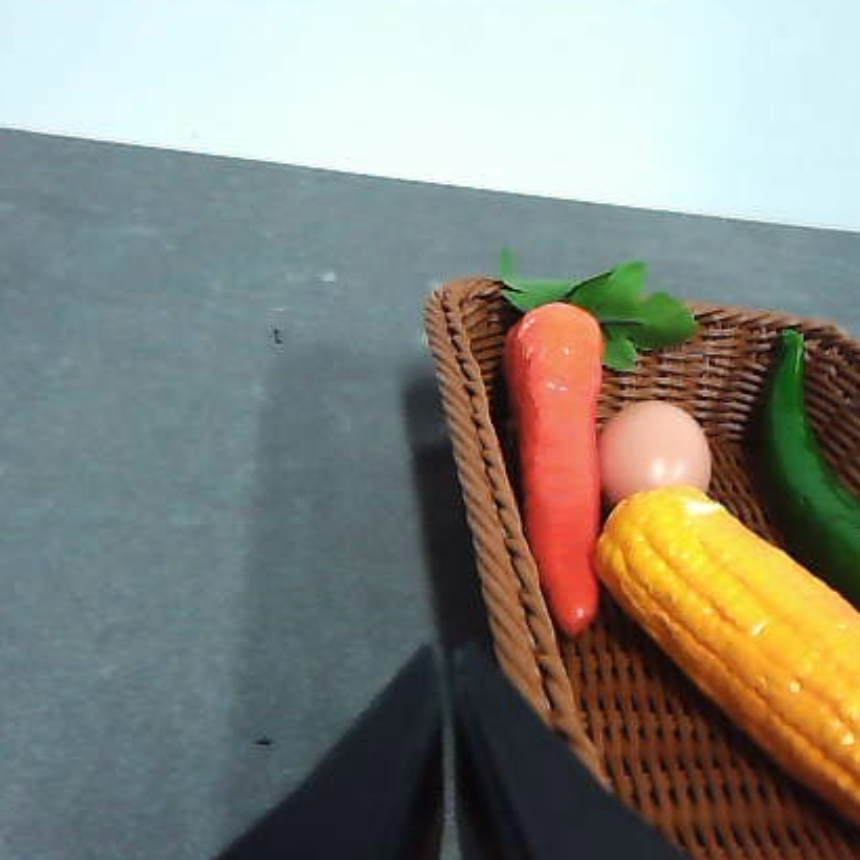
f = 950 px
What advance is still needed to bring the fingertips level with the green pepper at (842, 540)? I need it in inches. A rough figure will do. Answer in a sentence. Along where the gripper points, the separation between its tips and the green pepper at (842, 540) is 8 inches.
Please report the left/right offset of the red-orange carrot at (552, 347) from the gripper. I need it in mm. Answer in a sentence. With respect to the gripper tips, the lateral displacement of the red-orange carrot at (552, 347) is 38 millimetres to the right.
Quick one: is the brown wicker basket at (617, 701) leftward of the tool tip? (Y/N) N
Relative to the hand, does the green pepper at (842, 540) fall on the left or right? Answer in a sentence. To line up with the green pepper at (842, 540), the gripper must shift right.
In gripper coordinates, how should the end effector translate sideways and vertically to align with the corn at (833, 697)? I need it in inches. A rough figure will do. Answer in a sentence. Aligning the claw with the corn at (833, 697) in the gripper's frame takes 4 inches to the right and 3 inches down.
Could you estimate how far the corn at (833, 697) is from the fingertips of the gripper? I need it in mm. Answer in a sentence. Measured at the fingertips, my distance to the corn at (833, 697) is 157 millimetres.
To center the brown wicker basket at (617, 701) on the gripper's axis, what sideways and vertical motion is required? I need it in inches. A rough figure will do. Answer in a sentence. In the gripper's frame, pointing the fingers straight at the brown wicker basket at (617, 701) calls for a shift of 2 inches to the right and 4 inches down.
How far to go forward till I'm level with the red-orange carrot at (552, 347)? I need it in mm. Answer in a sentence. The approach depth from the fingertips to the red-orange carrot at (552, 347) is about 243 millimetres.
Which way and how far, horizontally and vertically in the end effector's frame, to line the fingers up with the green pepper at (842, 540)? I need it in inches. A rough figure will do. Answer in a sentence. To center the green pepper at (842, 540) on the tool axis, the gripper moves 5 inches to the right and 3 inches down.
